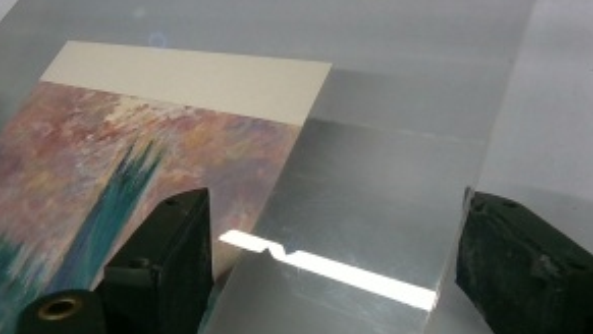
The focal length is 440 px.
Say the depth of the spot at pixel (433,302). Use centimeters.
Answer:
10.4 cm
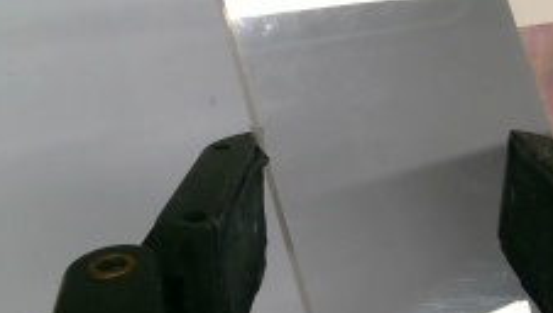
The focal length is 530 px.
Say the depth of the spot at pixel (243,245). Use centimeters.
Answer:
8.9 cm
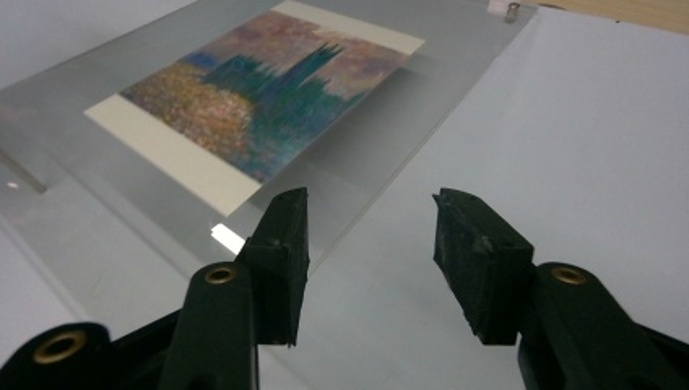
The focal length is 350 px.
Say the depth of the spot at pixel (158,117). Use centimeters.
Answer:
20.2 cm
